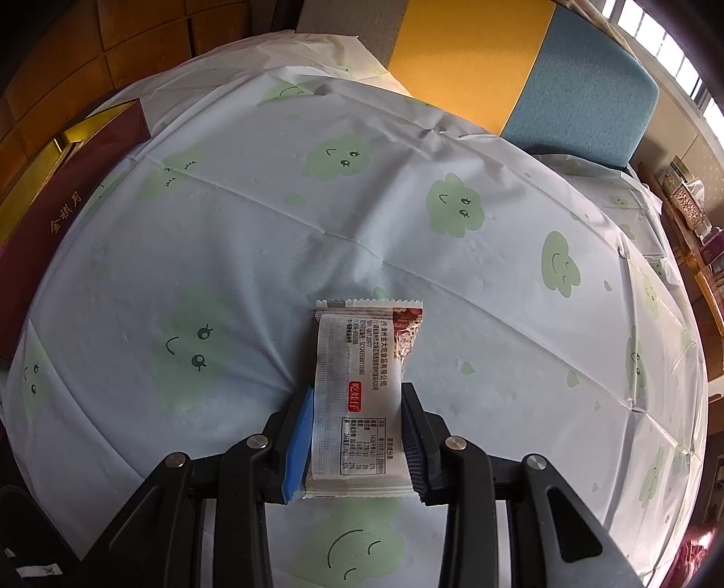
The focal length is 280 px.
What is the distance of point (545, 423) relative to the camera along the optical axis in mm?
126

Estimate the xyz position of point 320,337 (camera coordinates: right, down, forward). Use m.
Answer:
(-0.016, 0.010, 0.122)

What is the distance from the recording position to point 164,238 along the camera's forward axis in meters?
0.14

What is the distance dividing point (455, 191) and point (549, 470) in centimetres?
19.1

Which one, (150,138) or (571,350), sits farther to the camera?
(150,138)

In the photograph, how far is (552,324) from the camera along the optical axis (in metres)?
0.15

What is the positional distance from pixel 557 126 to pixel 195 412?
90.5 cm

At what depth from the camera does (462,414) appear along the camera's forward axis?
0.12 metres

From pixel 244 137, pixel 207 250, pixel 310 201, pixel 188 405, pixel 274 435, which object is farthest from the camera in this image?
pixel 244 137

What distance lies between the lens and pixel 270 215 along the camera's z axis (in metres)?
0.16

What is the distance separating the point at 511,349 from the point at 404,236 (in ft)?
0.30

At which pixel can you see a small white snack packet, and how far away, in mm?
(362,394), 109 mm

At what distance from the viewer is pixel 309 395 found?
0.11 metres

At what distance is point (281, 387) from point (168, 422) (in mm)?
61

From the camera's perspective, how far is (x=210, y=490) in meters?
0.06

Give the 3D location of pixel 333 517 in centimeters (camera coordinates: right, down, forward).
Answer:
(-1.0, 8.8, 9.8)

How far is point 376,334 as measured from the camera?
0.12 m

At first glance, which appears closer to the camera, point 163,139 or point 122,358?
point 122,358
